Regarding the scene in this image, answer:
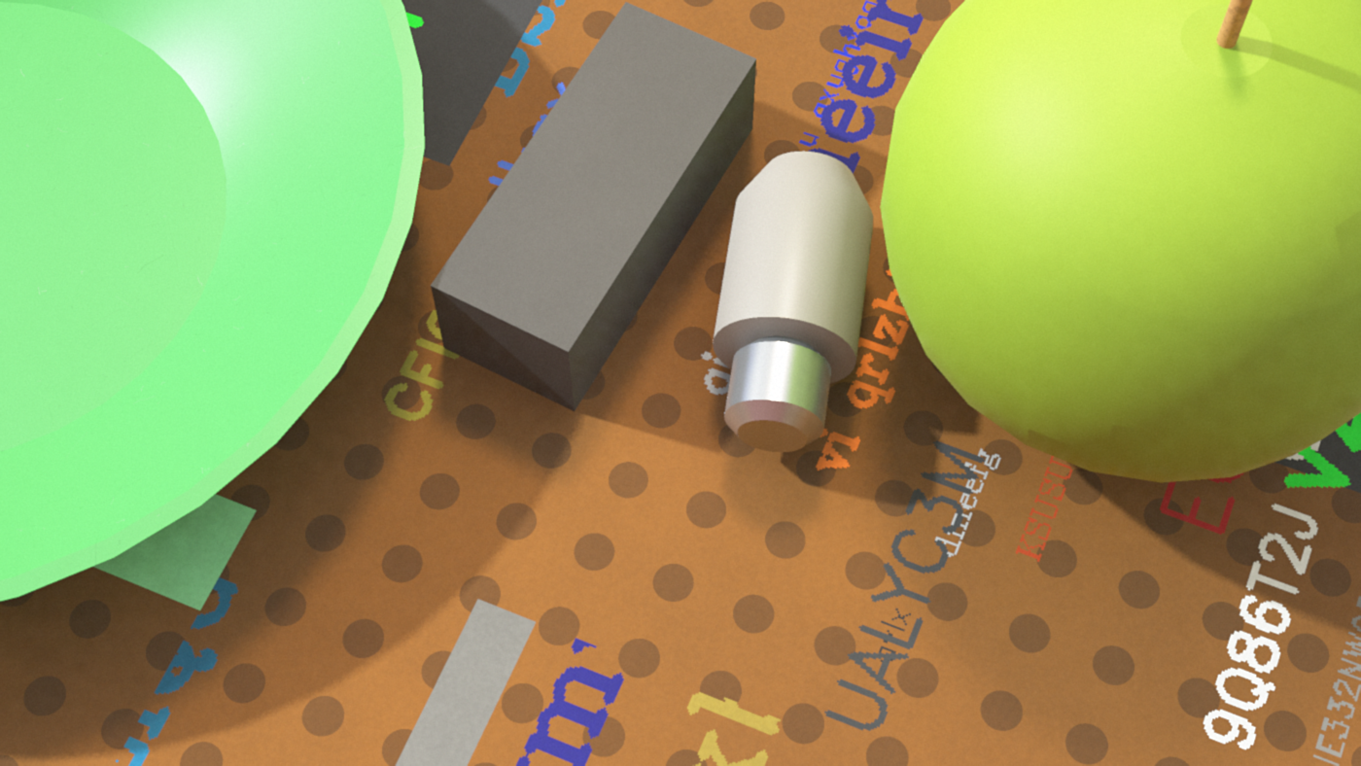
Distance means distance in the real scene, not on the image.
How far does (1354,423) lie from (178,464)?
176 millimetres

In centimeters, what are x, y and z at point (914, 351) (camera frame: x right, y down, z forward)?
(3.6, -0.5, 32.3)

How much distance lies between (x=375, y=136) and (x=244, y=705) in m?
0.087

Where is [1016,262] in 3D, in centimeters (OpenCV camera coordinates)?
(4.3, -1.5, 26.5)

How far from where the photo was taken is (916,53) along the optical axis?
35.0 centimetres

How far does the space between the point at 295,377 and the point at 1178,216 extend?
0.124m

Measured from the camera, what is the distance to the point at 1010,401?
0.280m

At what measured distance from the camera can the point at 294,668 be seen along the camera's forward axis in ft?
0.981

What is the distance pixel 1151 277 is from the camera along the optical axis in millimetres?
257

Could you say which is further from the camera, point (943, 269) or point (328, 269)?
point (328, 269)

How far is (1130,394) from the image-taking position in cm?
26.6

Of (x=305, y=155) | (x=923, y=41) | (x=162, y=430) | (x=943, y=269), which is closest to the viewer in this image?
(x=943, y=269)

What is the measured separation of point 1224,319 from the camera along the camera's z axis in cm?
25.7

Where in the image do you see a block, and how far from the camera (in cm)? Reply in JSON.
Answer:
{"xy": [596, 205], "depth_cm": 31.3}

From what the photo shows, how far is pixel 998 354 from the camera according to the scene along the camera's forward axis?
0.897 feet

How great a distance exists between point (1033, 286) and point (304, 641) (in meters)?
0.117

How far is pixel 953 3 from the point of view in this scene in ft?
1.163
